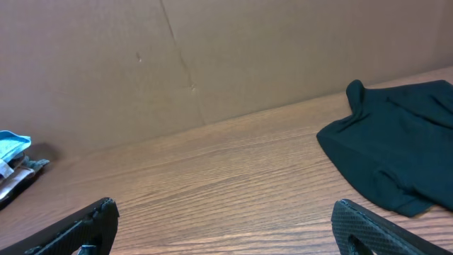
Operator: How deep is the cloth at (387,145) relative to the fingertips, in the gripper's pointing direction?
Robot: Roughly 24.3 cm.
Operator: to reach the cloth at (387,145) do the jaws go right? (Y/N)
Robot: Y.
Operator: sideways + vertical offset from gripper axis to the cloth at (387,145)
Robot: Right: 25.4 cm, then down: 10.4 cm.
